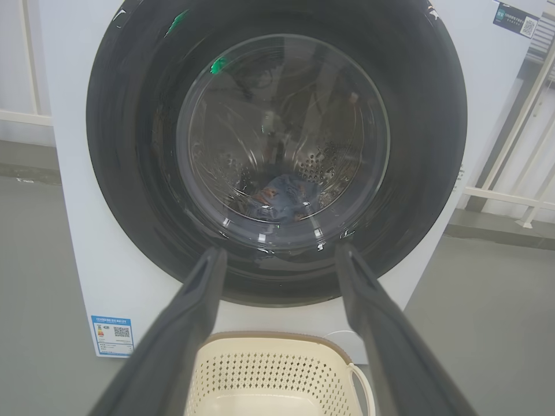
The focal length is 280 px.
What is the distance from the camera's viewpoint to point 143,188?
37.4cm

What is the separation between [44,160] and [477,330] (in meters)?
1.68

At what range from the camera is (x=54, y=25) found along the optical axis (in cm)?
31.2

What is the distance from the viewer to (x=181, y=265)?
0.42 m

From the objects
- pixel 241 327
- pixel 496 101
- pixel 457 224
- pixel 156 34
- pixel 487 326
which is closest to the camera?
pixel 156 34

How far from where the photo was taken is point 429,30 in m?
0.30

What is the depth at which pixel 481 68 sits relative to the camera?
35.8 cm

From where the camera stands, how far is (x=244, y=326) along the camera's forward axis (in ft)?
1.71

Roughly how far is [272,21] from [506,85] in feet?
1.07

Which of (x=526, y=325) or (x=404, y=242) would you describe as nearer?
(x=404, y=242)

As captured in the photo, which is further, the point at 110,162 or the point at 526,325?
the point at 526,325

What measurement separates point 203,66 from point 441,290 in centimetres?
103.1

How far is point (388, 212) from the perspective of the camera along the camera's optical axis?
1.374 ft

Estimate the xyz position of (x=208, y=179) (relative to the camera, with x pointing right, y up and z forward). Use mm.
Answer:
(-101, 41, 426)

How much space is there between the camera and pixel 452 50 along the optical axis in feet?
1.01

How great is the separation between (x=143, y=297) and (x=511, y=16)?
0.67 m

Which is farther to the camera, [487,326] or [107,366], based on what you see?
[487,326]

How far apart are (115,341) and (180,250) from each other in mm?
270

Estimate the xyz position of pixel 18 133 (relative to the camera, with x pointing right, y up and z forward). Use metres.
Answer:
(-1.089, 0.314, 1.199)

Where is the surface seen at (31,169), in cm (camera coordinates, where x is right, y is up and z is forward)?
(-94.6, 14.8, 109.6)

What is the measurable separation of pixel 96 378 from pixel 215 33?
2.031ft

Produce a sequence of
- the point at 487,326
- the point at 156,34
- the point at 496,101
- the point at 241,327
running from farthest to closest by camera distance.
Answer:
the point at 487,326, the point at 241,327, the point at 496,101, the point at 156,34

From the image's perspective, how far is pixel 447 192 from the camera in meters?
0.39
